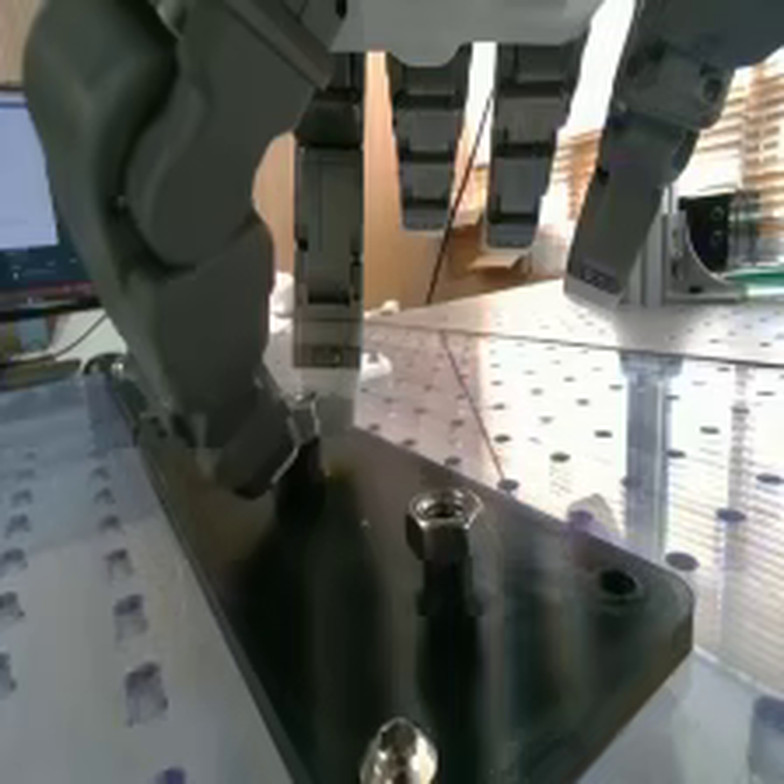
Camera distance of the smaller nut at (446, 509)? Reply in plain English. 8.9 cm.
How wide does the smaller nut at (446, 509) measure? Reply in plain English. Approximately 1.1 cm.
